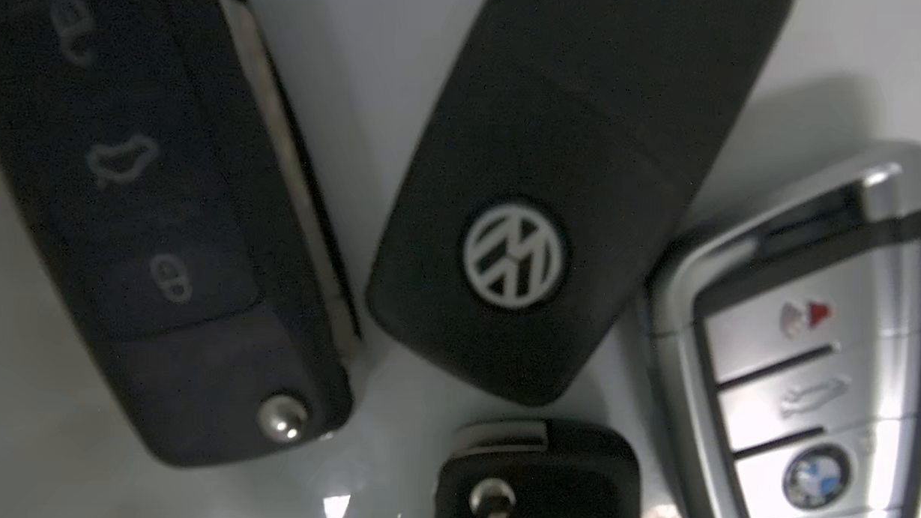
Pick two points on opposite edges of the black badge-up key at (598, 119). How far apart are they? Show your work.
Actual span ≈ 3.2 cm
Edges: (460, 48), (707, 175)
Span in pixels = √((707 − 460)² + (175 − 48)²) = 278 px
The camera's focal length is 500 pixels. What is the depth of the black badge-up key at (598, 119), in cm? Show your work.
Depth = focal length × actual span ÷ span in pixels = 500 × 3.2 ÷ 278 = 5.8 cm
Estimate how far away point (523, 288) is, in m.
0.065
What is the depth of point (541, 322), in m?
0.066
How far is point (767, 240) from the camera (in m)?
0.066
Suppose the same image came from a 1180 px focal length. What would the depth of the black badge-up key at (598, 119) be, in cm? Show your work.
Depth = focal length × actual span ÷ span in pixels = 1180 × 3.2 ÷ 278 = 13.6 cm
